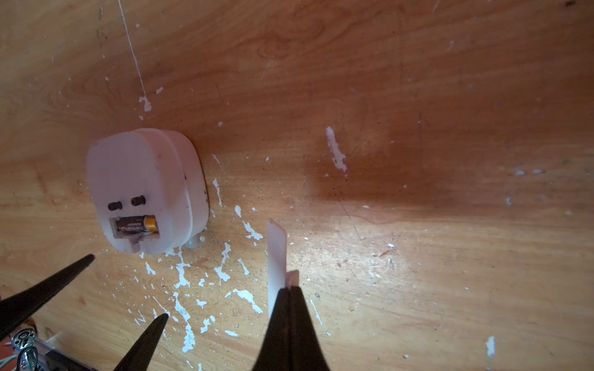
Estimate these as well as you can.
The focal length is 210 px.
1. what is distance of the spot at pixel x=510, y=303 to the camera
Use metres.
roughly 0.116 metres
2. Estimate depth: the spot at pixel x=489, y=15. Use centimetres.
roughly 9.9 centimetres
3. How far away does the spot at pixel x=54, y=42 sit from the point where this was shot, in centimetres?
roughly 22.6 centimetres
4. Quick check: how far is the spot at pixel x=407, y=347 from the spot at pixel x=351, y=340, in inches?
roughly 1.5 inches
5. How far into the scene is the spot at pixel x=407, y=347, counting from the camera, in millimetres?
roughly 142 millimetres
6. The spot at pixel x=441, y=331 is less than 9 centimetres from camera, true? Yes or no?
no
